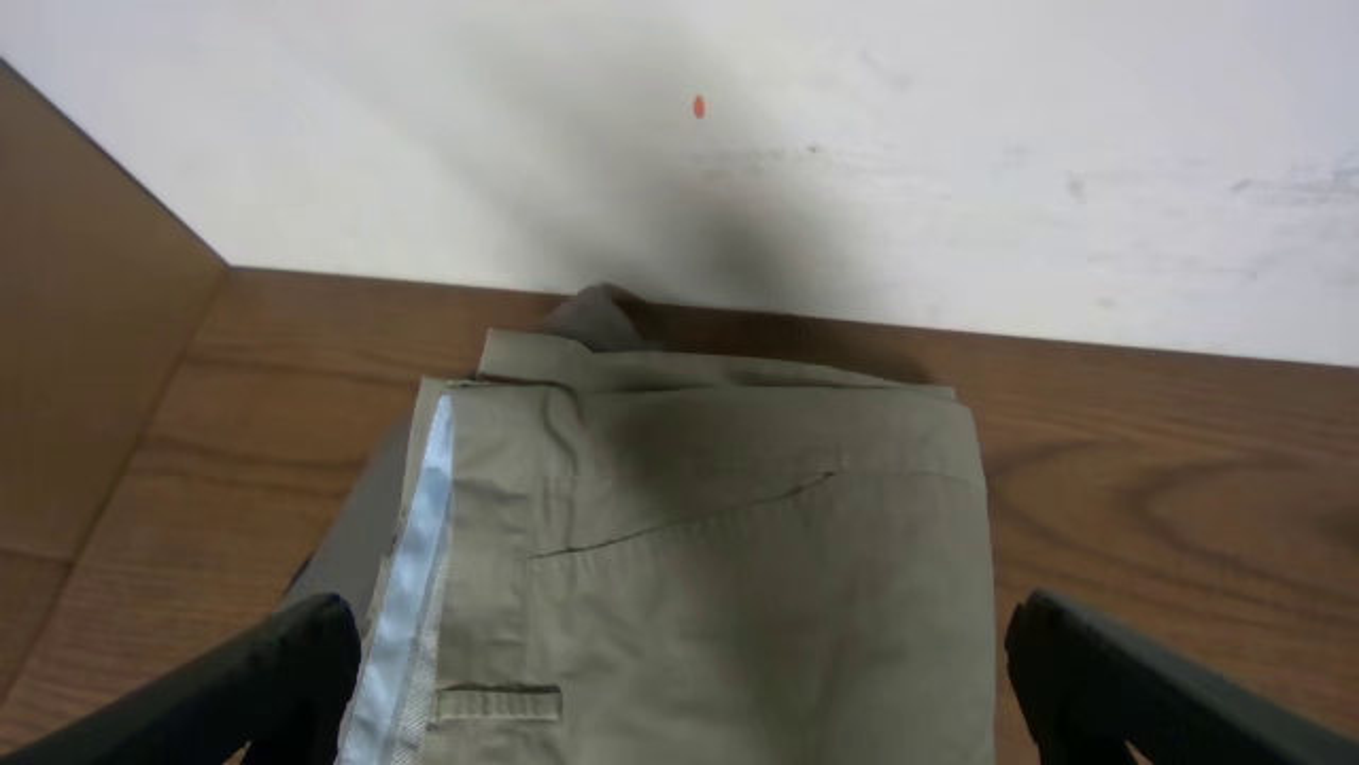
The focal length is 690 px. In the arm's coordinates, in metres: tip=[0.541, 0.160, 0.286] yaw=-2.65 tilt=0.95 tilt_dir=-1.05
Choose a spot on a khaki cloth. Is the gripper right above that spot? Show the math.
Khaki cloth: at (714, 591)
Where the gripper would land: (704, 707)
Offset right in the image ~ 0.005 m
Offset up in the image ~ 0.047 m
Image right, in the arm's axes = (cos(yaw), sin(yaw)) = (cos(-2.65), sin(-2.65)) = (-0.882, -0.472)
Image up, in the arm's axes = (-sin(yaw), cos(yaw)) = (0.472, -0.882)
Move = offset right * image right + offset up * image up = 0.005 * (-0.882, -0.472) + 0.047 * (0.472, -0.882) = (0.018, -0.044) m
Goal = tip + move = (0.541, 0.160) + (0.018, -0.044) = (0.559, 0.116) m
Distance to move = sqrt(0.018**2 + (-0.044)**2) = 0.048 m
Lined up (within 0.02 m)? 0.048 >= 0.02, so no
